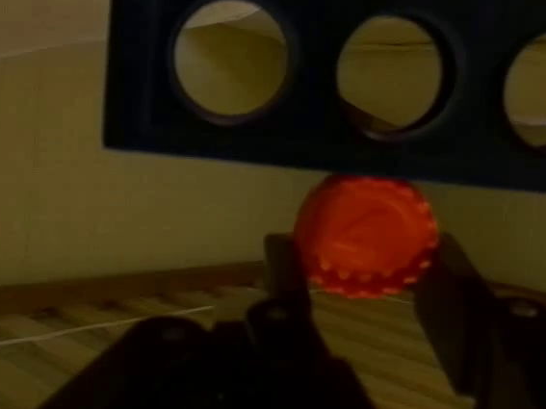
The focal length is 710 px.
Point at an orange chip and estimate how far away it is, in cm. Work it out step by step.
Position in the image: (368, 231)
Endpoints: (293, 237), (438, 237)
Apparent size = 438 − 293 = 145 px
Physical size ≈ 3.3 cm
Distance from the camera = focal length × physical size / apparent size = 710 × 3.3 / 145 = 16.2 cm
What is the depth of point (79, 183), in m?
1.54
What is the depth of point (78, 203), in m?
1.55
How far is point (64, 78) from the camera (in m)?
1.48
